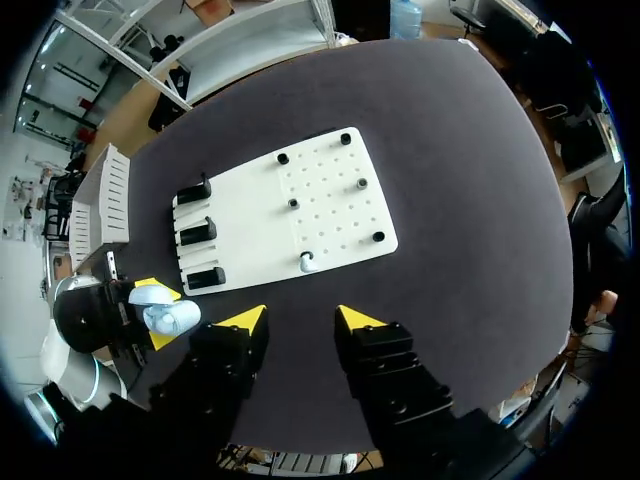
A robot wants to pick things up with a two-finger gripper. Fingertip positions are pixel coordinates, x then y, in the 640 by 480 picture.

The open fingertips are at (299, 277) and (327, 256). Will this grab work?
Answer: Yes

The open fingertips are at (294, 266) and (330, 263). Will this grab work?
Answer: Yes

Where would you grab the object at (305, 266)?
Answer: [[298, 273], [323, 254]]

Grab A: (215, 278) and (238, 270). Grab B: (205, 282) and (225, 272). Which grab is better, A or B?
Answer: A

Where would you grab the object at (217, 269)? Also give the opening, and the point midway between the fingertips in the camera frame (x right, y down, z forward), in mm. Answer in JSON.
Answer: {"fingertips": [[225, 260], [229, 289]], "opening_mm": 36, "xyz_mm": [-99, 51, 246]}

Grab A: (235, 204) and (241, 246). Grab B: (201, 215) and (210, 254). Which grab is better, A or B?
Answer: B

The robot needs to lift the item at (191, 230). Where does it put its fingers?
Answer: [[203, 219], [207, 249]]

